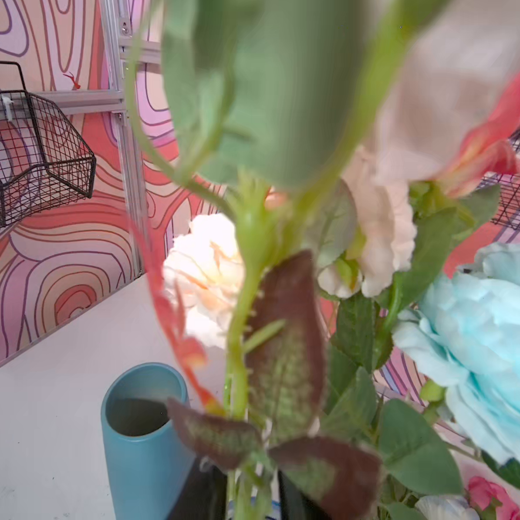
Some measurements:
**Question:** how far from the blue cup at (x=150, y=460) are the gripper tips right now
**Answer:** about 188 millimeters

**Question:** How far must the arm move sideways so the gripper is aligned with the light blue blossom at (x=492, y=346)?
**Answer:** right 88 millimeters

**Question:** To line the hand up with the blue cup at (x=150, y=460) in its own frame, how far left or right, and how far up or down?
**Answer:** left 76 millimeters; down 153 millimeters

